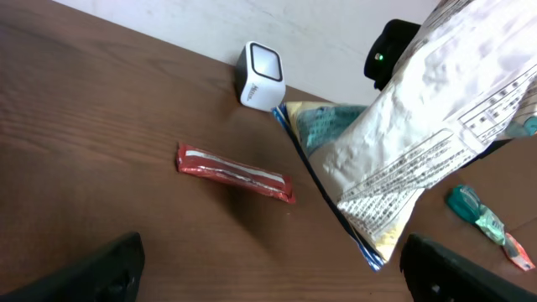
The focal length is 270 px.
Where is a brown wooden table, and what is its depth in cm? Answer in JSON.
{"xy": [93, 143], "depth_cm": 31.4}
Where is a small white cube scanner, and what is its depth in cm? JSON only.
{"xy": [261, 77], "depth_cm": 51.4}
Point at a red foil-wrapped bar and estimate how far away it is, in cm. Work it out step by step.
Location: (236, 171)
Edges: (176, 156), (292, 188)
Size in pixels = sqrt((292 - 176)^2 + (188 - 156)^2) = 120 px
Actual size ≈ 18.1 cm
Distance from the camera = focal length * actual size / size in pixels = 270 * 18.1 / 120 = 40.7 cm
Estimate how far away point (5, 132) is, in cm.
27.2
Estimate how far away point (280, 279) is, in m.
0.314
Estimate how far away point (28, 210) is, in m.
0.235
